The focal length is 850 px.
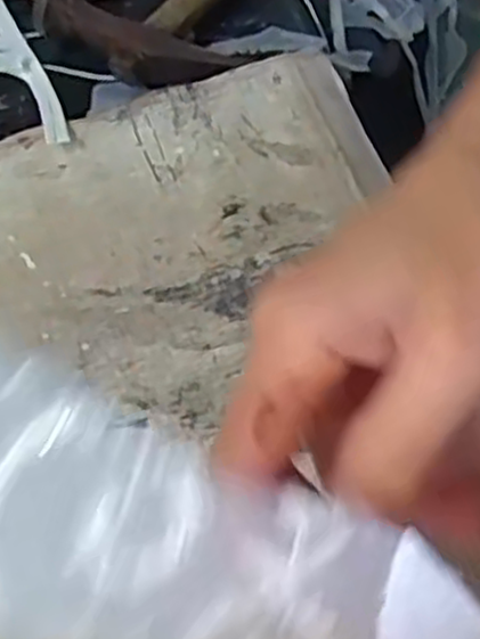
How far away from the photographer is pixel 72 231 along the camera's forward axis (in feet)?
1.159

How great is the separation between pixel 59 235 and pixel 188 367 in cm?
8.8

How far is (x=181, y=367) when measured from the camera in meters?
0.310

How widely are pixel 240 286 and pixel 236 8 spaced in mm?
198

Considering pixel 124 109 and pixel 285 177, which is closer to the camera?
pixel 285 177

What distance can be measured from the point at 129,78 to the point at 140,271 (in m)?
0.137

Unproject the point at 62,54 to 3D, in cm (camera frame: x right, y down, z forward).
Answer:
(-9.4, -14.1, 45.2)

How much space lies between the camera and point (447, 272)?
0.636ft

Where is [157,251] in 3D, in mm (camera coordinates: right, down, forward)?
(-33, -27, 341)

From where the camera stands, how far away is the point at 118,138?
1.240ft

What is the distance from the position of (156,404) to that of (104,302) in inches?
2.06

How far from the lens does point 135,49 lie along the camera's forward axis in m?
0.421

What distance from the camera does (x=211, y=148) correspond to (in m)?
0.365

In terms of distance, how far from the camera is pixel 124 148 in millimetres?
375

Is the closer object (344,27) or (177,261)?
(177,261)

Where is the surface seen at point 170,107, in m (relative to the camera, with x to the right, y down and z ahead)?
(-0.031, -0.096, 0.383)

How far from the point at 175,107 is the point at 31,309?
0.380ft

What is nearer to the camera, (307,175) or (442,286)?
(442,286)

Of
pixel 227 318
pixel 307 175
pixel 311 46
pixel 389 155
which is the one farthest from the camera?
pixel 389 155

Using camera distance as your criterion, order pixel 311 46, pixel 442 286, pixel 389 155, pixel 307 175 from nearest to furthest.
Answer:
pixel 442 286 < pixel 307 175 < pixel 311 46 < pixel 389 155

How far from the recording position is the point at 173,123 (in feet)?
1.237

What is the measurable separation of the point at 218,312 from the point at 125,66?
16.8 centimetres

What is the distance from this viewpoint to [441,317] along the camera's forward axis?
0.635ft
